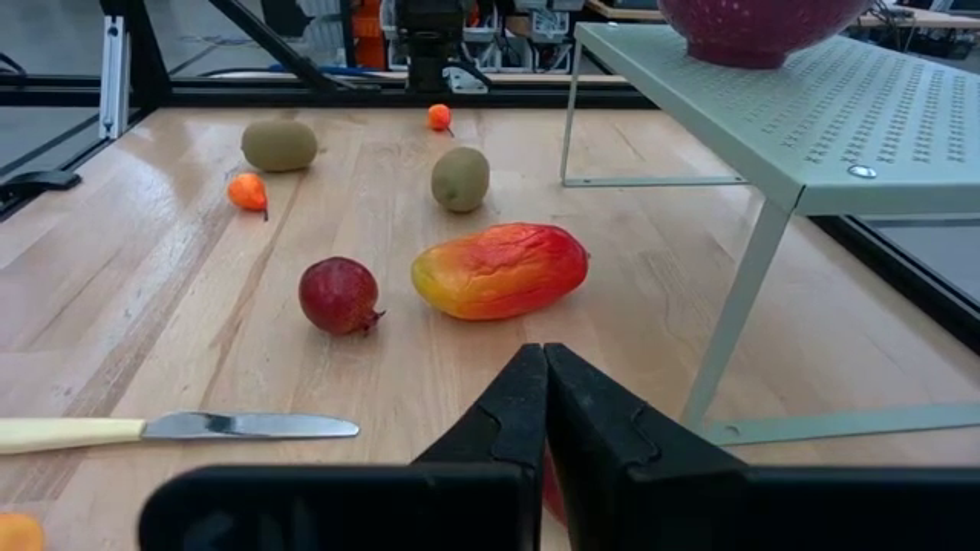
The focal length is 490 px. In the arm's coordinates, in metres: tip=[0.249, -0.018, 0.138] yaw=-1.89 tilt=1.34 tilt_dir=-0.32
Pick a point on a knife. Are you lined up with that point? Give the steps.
Knife: pixel (28, 435)
Where the gripper would land if lowered straight down: below the image
Gap right in the image ≈ -0.240 m
Gap up in the image ≈ 0.077 m
Image right, in the arm's axes = (cos(yaw), sin(yaw)) = (cos(-1.89), sin(-1.89)) = (-0.314, -0.949)
Image up, in the arm's axes = (-sin(yaw), cos(yaw)) = (0.949, -0.314)
Move = gap right · image right + gap up · image up = -0.240 · (-0.314, -0.949) + 0.077 · (0.949, -0.314) = (0.148, 0.204) m
Goal = tip + move = (0.249, -0.018) + (0.148, 0.204) = (0.397, 0.186) m
Distance to move = √(0.148² + 0.204²) = 0.252 m
Lined up (within 0.02 m)? 0.252 ≥ 0.02, so no
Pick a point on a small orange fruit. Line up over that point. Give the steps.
Small orange fruit: pixel (247, 189)
Where the gripper would land if lowered straight down: below the image
Gap right in the image ≈ -0.229 m
Gap up in the image ≈ 0.327 m
Image right, in the arm's axes = (cos(yaw), sin(yaw)) = (cos(-1.89), sin(-1.89)) = (-0.314, -0.949)
Image up, in the arm's axes = (-sin(yaw), cos(yaw)) = (0.949, -0.314)
Move = gap right · image right + gap up · image up = -0.229 · (-0.314, -0.949) + 0.327 · (0.949, -0.314) = (0.382, 0.115) m
Goal = tip + move = (0.249, -0.018) + (0.382, 0.115) = (0.631, 0.097) m
Distance to move = √(0.382² + 0.115²) = 0.399 m
Lined up to begin with (within 0.02 m)? 0.399 ≥ 0.02, so no
